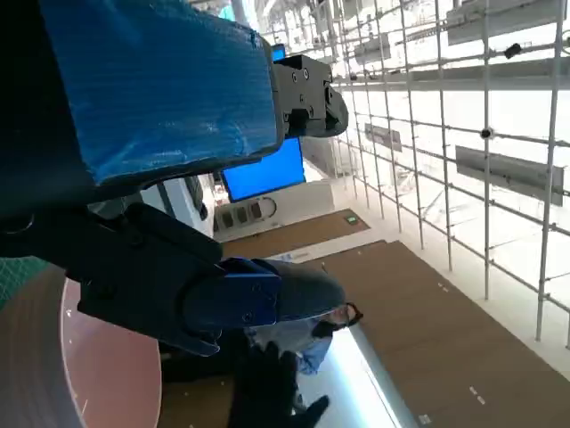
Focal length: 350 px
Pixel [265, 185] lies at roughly 1.49 meters from the camera.
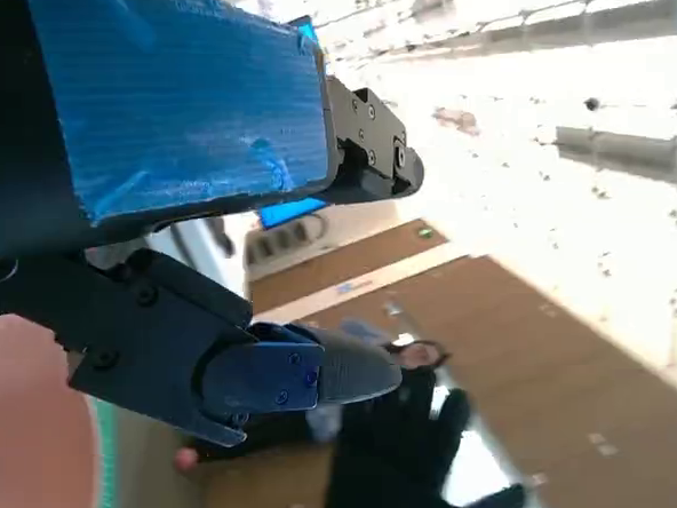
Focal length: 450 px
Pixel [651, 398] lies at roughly 2.11 meters from the camera.
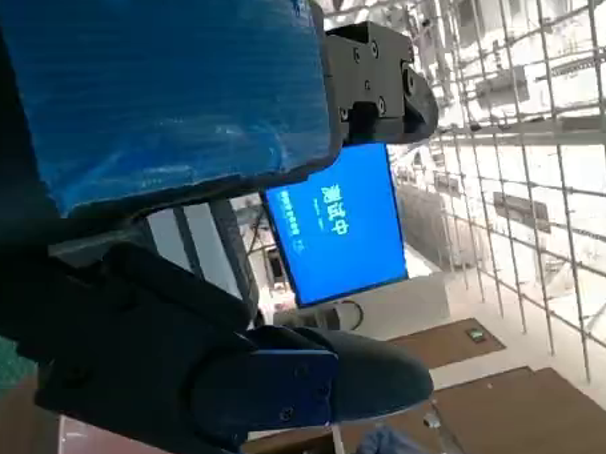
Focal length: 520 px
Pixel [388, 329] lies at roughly 5.61 meters from the camera.
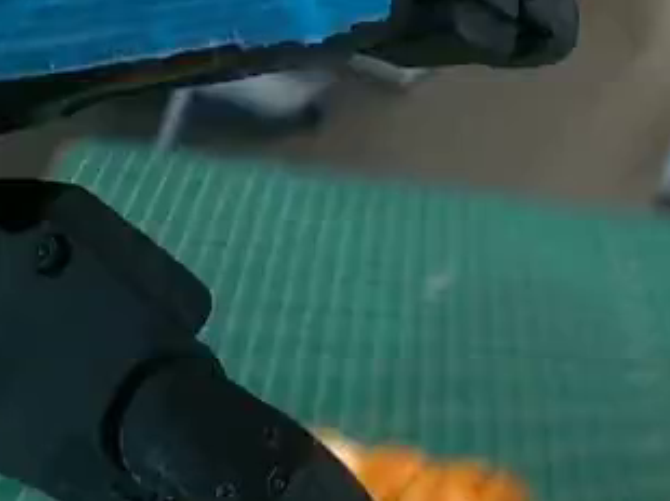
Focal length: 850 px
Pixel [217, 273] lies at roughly 0.36 meters from the camera.
